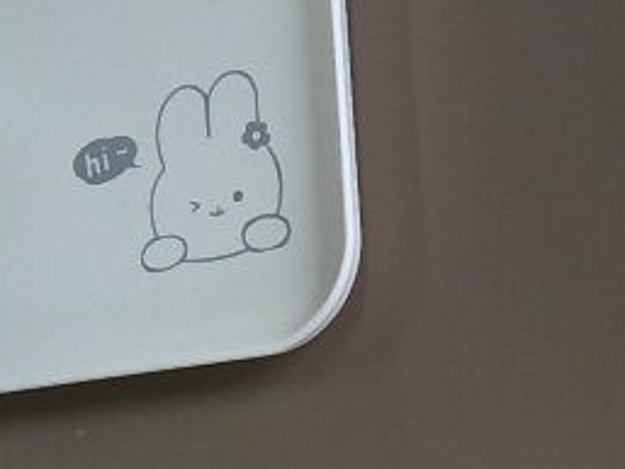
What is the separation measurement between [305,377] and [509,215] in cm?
8.4

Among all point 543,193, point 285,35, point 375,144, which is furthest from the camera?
point 285,35

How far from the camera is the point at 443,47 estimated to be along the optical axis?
13.83 inches

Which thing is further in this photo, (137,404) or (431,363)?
(137,404)

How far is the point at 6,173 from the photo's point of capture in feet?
1.44

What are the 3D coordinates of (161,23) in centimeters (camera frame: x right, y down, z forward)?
(-5.1, -7.2, 41.0)

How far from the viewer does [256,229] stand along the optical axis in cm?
37.4

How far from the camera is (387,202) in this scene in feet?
1.16

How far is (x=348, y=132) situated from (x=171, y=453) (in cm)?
12.3

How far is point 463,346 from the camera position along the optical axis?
33.0cm

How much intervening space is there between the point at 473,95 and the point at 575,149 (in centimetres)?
3.8

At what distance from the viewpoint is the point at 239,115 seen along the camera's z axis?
1.265ft

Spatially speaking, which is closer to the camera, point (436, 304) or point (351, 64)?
point (436, 304)

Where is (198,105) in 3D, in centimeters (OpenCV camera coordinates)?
(-3.8, -4.3, 39.6)

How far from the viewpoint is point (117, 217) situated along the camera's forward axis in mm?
406

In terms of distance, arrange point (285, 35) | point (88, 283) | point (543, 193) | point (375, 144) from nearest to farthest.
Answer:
point (543, 193), point (375, 144), point (285, 35), point (88, 283)

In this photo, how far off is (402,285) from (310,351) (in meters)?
0.04

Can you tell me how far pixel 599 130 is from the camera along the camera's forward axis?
320 mm

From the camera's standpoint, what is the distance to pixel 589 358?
0.31 metres

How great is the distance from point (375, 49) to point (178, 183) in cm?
8.3

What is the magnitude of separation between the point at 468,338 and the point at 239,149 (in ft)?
0.35

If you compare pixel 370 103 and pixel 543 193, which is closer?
pixel 543 193

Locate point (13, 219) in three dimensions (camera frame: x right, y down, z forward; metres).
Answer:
(-0.109, -0.004, 0.432)
